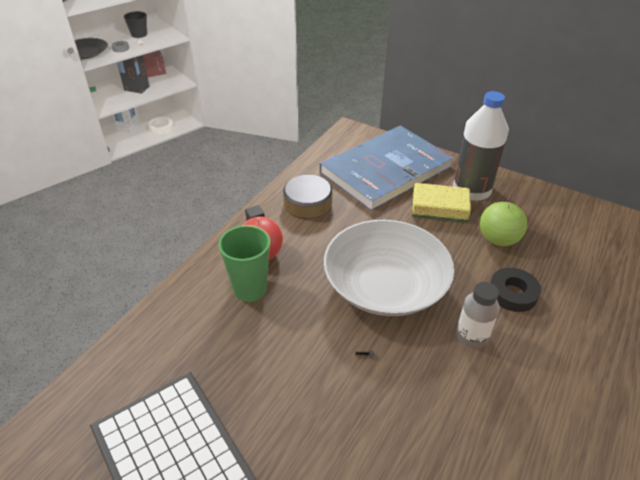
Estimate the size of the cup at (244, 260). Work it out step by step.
Real size ~ 10.9 cm
Opposite edges: (244, 225), (244, 300)
Size in the image = 300 - 225 = 75 px
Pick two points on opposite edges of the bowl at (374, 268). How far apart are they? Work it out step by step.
Real size ~ 18.7 cm
Opposite edges: (324, 268), (453, 268)
Size in the image = 453 - 324 = 129 px
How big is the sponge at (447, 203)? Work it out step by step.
Real size ~ 9.3 cm
Opposite edges: (413, 200), (469, 205)
Size in the image = sqrt((469 - 413)**2 + (205 - 200)**2) = 56 px
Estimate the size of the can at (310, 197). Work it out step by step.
Real size ~ 8.2 cm
Opposite edges: (283, 197), (332, 197)
Size in the image = 332 - 283 = 49 px
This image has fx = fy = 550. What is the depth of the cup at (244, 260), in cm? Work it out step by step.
Depth = focal length * real size / size in the image = 550 * 10.9 / 75 = 79.9 cm
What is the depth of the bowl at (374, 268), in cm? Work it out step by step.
Depth = focal length * real size / size in the image = 550 * 18.7 / 129 = 79.7 cm
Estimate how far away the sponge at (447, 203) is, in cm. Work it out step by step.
Depth = focal length * real size / size in the image = 550 * 9.3 / 56 = 91.3 cm
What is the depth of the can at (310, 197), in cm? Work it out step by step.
Depth = focal length * real size / size in the image = 550 * 8.2 / 49 = 92.0 cm
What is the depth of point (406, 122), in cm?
137.8
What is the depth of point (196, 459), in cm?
62.2
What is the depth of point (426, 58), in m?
1.248
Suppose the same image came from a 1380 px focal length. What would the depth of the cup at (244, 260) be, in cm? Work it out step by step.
Depth = focal length * real size / size in the image = 1380 * 10.9 / 75 = 200.6 cm
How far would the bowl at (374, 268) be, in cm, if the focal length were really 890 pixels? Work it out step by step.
Depth = focal length * real size / size in the image = 890 * 18.7 / 129 = 129.0 cm
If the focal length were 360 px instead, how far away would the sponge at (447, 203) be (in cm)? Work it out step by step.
Depth = focal length * real size / size in the image = 360 * 9.3 / 56 = 59.8 cm
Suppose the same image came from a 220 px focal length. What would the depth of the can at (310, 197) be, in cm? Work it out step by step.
Depth = focal length * real size / size in the image = 220 * 8.2 / 49 = 36.8 cm
